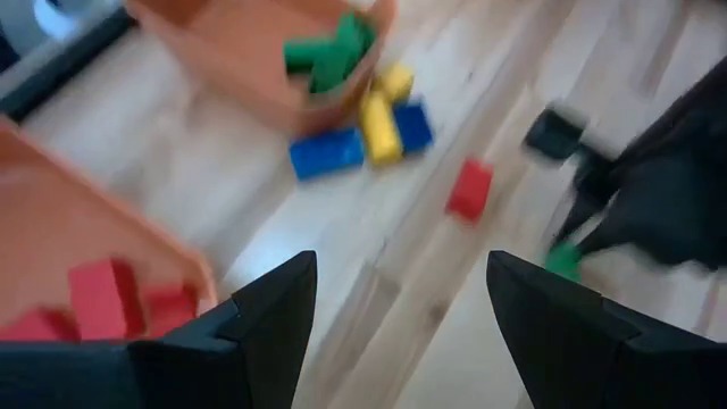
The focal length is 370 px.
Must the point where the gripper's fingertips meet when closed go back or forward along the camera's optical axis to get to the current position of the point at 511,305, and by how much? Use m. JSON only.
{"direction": "back", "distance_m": 0.018}

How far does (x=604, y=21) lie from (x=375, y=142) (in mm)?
353

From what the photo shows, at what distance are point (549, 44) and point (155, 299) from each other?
0.48m

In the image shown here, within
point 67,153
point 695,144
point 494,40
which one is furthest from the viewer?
point 494,40

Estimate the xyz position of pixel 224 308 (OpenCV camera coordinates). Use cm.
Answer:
(-2.7, 1.9, 7.0)

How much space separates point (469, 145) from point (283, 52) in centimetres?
20.1

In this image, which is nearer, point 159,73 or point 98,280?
point 98,280

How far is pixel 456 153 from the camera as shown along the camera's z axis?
0.37 meters

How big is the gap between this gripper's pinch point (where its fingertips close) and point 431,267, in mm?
227

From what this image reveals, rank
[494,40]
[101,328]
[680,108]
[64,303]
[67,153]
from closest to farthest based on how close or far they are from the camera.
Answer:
[680,108] < [101,328] < [64,303] < [67,153] < [494,40]

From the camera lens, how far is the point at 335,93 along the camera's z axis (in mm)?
285

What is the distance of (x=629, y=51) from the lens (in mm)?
438

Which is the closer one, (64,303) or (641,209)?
(641,209)

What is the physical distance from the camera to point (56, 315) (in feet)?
0.87

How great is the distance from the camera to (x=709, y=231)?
0.639 ft

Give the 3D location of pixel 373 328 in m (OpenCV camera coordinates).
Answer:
(0.005, 0.101, 0.308)

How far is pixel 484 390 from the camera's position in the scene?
30.3cm

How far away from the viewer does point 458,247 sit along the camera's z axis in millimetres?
339

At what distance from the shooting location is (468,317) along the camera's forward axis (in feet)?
1.05

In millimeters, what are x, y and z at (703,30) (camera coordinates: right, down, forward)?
(428, -226, 463)

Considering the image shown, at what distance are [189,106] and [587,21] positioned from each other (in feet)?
1.54

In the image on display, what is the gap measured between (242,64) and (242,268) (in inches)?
7.99

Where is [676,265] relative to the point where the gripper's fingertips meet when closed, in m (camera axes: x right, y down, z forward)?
(0.168, 0.014, 0.100)

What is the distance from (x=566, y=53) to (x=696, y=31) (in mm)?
194

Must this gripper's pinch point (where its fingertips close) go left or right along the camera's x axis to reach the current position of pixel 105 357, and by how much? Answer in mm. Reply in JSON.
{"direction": "left", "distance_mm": 35}

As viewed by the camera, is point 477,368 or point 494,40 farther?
point 494,40

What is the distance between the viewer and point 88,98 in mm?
337
